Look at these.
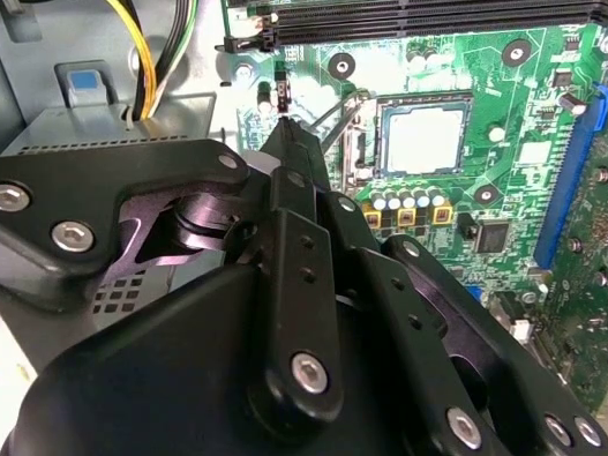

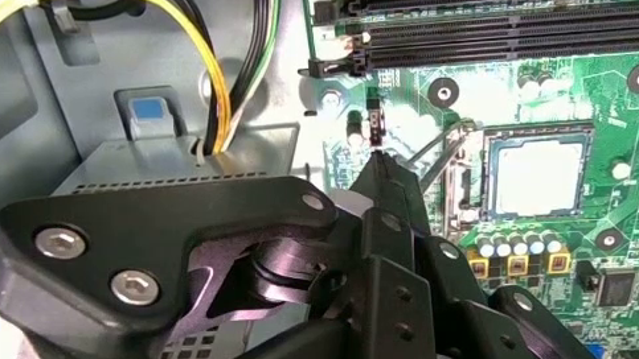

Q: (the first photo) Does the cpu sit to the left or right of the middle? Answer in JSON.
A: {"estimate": "right"}
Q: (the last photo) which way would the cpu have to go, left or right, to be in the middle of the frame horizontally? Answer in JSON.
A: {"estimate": "left"}
